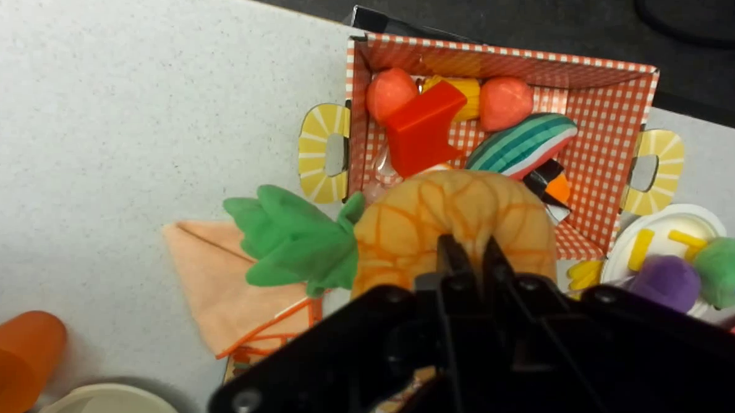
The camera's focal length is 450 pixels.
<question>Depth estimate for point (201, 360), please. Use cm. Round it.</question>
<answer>51</answer>
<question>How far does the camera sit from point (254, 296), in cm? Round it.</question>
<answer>47</answer>
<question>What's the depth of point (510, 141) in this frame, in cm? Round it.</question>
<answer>43</answer>
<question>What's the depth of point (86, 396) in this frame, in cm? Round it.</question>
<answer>47</answer>
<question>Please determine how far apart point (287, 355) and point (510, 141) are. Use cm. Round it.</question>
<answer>38</answer>
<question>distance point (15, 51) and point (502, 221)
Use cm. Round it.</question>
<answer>44</answer>
